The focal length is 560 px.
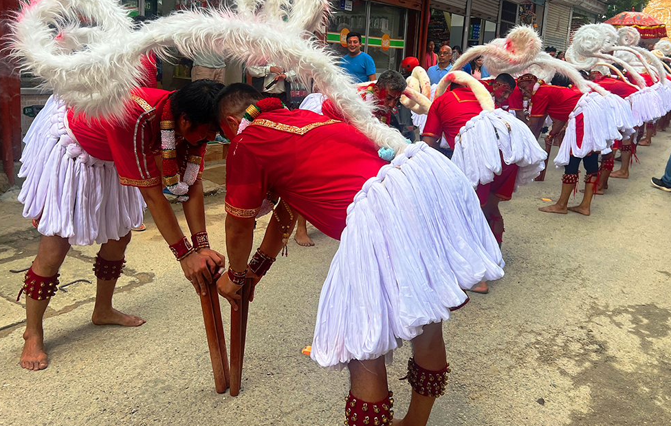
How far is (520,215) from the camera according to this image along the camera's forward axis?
240 inches

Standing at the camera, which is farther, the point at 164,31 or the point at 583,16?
the point at 583,16

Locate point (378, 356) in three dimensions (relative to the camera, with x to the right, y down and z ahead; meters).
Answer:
(0.14, 0.46, 1.79)

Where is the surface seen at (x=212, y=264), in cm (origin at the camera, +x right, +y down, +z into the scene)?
(-53, 22, 242)

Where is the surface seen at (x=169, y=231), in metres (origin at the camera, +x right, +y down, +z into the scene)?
(-0.70, 0.08, 2.37)

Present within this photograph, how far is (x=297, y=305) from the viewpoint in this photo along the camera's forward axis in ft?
11.7

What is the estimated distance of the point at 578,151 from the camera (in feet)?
19.4

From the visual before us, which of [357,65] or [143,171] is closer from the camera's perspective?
[143,171]

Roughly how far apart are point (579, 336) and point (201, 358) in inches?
87.3

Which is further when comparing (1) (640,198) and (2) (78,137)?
(1) (640,198)

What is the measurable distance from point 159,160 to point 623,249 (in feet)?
13.5

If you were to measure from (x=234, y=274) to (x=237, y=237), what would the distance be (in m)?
0.21

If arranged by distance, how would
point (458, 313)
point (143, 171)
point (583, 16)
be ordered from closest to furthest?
point (143, 171)
point (458, 313)
point (583, 16)

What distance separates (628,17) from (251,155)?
47.2 feet

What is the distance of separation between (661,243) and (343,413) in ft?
14.0

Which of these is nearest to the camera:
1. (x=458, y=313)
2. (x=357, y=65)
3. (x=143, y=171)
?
(x=143, y=171)

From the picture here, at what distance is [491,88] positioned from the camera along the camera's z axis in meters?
4.81

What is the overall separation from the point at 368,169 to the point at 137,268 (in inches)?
106

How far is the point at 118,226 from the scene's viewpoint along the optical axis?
300cm

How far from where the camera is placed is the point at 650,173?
355 inches

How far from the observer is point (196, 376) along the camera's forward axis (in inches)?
107

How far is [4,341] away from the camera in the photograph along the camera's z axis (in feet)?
9.64

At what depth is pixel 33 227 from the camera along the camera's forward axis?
4.58m
